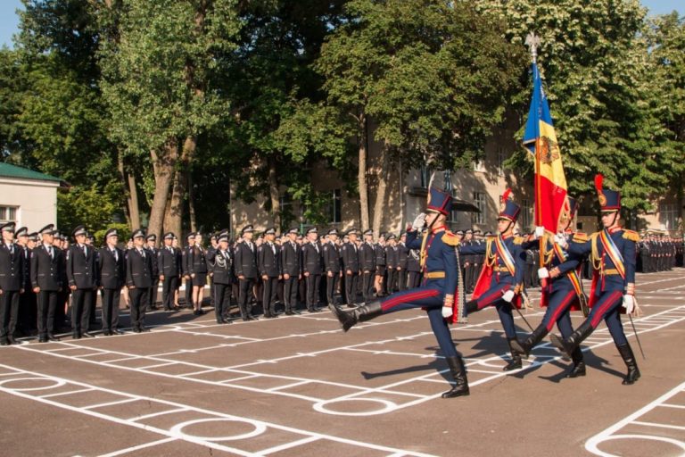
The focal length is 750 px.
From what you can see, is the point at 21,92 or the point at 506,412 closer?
the point at 506,412

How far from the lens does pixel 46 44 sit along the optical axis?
37656 millimetres

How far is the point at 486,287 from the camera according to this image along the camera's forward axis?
10.3 m

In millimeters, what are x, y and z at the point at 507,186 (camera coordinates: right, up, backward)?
(10113, 2549, -46250)

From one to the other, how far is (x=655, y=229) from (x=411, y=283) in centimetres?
3695

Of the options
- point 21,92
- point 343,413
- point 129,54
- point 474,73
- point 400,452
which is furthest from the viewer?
point 21,92

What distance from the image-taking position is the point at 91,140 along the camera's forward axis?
41.3 m

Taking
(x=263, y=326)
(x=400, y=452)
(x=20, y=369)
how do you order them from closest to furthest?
1. (x=400, y=452)
2. (x=20, y=369)
3. (x=263, y=326)

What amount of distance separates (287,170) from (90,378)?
2961 centimetres

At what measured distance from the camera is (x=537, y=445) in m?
6.16

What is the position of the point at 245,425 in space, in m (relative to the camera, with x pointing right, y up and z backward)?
(-0.90, -1.82, -6.98)

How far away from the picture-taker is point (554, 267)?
9.59 metres

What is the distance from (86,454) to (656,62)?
161ft

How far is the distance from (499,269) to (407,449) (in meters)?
4.42

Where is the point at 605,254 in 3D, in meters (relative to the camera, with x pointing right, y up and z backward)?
(3.21, -0.32, -9.19)

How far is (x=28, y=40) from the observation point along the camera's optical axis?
38.2 m

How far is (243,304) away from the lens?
17.3 m

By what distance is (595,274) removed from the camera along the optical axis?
9.38 metres

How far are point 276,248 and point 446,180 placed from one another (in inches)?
925

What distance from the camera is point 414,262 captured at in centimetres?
2416

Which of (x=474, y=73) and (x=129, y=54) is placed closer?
(x=129, y=54)

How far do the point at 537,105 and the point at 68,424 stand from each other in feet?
24.5

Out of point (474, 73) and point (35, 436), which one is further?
point (474, 73)
